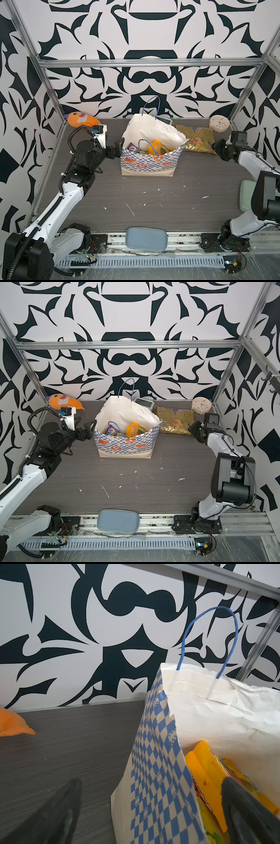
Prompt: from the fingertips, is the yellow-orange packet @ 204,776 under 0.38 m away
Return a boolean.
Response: True

